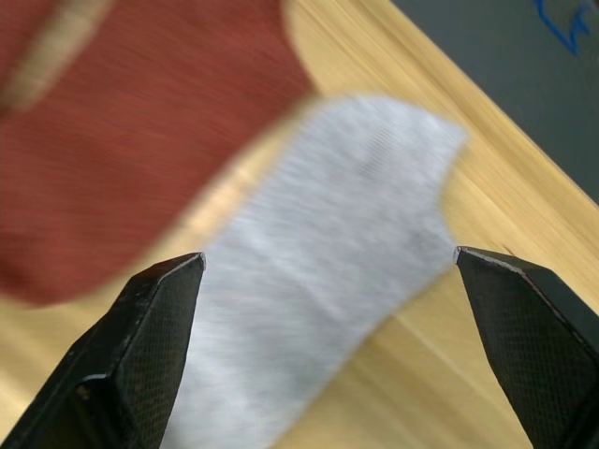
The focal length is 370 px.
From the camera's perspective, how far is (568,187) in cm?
17.2

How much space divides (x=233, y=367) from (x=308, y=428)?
0.153 feet

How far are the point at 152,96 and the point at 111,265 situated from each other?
0.243 feet

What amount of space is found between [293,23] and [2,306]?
0.579 feet

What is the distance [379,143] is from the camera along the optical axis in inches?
6.41

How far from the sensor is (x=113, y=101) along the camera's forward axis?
0.15 metres

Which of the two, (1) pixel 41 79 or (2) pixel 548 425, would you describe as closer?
(2) pixel 548 425

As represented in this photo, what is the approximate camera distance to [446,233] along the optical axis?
0.552ft

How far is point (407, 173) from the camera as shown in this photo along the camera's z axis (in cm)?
16.4

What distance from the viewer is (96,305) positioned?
15.7cm

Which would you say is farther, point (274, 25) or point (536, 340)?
point (274, 25)

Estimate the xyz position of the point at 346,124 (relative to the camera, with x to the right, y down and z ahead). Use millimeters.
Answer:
(21, -43, 162)

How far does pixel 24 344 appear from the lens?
15.7 centimetres

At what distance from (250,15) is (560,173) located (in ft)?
0.53

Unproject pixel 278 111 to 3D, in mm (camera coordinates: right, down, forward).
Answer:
(-9, -48, 161)

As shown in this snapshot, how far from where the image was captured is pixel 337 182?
163mm

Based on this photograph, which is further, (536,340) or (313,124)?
(313,124)

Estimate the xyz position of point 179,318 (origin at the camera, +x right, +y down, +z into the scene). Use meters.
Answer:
(-0.028, 0.023, 0.085)

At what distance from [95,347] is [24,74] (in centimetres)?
15.0

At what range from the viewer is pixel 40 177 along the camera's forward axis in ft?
0.49

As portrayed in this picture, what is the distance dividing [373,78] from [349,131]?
2.7 centimetres
